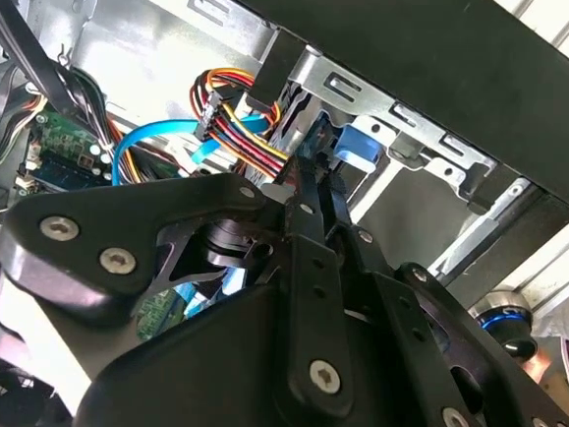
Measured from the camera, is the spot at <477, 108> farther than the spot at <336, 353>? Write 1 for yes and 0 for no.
1
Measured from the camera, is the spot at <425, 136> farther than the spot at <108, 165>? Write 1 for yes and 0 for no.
0
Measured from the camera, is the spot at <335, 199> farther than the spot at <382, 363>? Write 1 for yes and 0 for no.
1
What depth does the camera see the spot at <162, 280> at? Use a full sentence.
The distance from the camera to the spot at <162, 280> is 3.8 inches.
